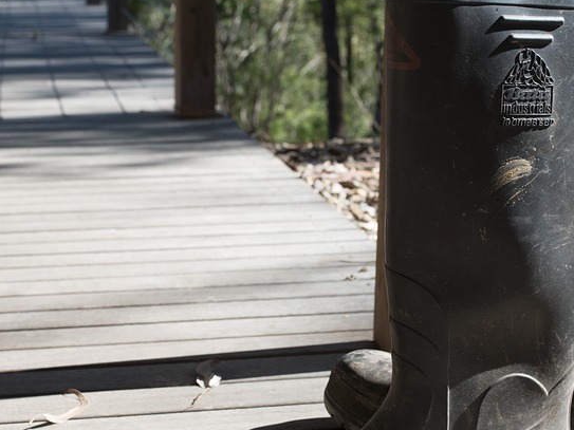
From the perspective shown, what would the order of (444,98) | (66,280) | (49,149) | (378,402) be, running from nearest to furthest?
(444,98)
(378,402)
(66,280)
(49,149)

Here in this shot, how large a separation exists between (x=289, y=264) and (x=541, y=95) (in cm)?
139

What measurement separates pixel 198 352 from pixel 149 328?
0.15 metres

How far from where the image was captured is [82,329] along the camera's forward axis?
81.6 inches

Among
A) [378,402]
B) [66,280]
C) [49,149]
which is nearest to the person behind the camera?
[378,402]

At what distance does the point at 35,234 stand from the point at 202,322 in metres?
0.78

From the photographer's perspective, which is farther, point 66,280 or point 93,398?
point 66,280

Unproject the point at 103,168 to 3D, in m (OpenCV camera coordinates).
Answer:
(-0.56, -0.14, 3.48)

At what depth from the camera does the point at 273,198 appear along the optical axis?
10.3 feet

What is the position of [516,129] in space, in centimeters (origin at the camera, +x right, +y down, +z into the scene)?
(24, -9, 117)

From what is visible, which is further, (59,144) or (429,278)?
(59,144)

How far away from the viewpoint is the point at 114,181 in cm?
332

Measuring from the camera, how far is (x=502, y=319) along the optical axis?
4.04 ft

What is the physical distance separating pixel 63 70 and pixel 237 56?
17.2ft

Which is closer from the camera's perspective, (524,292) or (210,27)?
(524,292)

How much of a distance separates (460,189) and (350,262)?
135 centimetres

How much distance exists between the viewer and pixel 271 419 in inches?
66.9

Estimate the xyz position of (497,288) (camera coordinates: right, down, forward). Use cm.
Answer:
(23, 8, 122)

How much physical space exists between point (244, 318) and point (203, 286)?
214 millimetres

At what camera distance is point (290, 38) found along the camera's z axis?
465 inches

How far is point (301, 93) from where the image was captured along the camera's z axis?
16026 millimetres

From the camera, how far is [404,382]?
1.26m

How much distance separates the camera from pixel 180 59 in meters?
4.25
